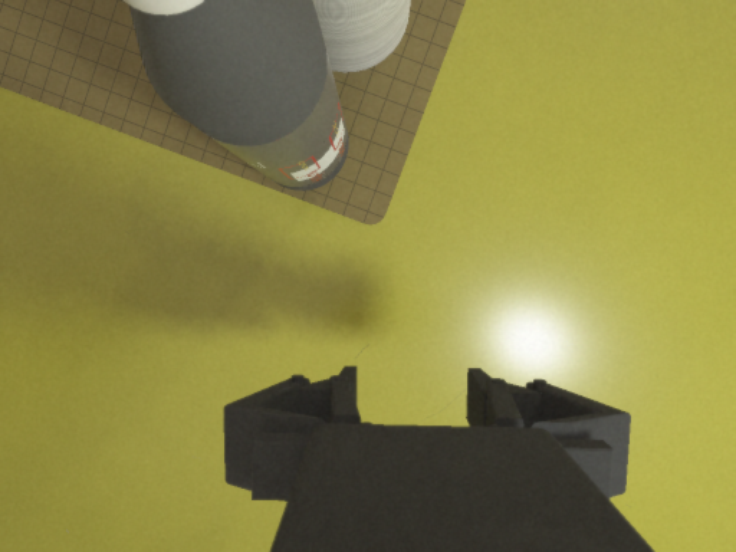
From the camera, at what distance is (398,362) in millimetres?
256

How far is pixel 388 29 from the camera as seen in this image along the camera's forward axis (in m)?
0.217

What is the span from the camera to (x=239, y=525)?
264 mm

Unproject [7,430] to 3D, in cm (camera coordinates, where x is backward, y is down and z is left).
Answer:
(-26.6, 10.0, 23.2)

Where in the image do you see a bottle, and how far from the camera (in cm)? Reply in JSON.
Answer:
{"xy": [249, 81], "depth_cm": 11.6}

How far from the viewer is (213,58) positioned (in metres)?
0.106

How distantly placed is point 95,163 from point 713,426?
41.4 centimetres

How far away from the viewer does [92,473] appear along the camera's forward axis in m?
0.266

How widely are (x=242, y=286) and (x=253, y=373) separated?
0.055 meters

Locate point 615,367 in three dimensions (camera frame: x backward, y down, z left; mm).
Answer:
(-253, 56, -152)

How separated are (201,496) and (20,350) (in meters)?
0.149

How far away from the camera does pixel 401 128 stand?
248mm

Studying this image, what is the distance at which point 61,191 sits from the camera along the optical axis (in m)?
0.257

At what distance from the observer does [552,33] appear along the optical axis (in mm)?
244

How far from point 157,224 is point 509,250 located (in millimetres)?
218

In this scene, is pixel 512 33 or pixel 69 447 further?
pixel 69 447
